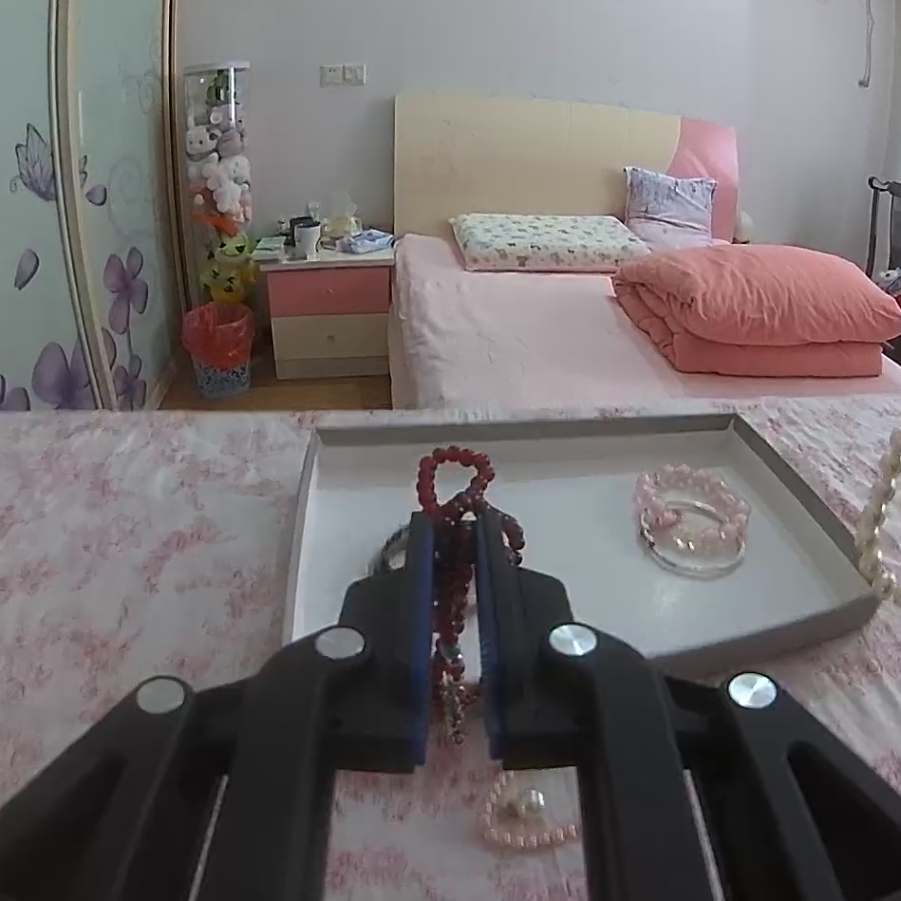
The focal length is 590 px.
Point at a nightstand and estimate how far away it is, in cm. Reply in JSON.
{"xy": [327, 305], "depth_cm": 200.0}
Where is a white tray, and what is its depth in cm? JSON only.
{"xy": [797, 588], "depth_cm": 29.6}
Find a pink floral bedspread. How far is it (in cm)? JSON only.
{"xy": [27, 566], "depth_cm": 28.2}
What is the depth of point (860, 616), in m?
0.251
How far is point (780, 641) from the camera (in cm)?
24.2
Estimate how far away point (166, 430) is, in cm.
43.7
